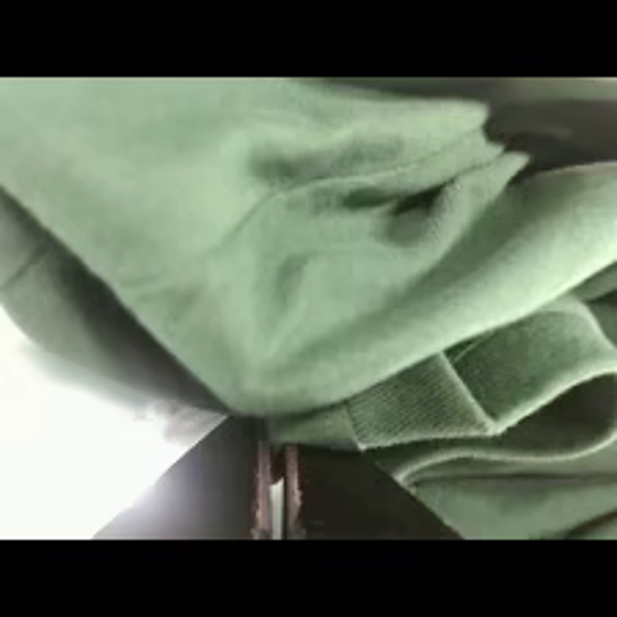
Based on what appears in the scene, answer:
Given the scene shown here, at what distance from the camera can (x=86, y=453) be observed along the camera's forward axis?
0.478 ft

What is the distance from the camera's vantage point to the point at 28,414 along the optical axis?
0.134m
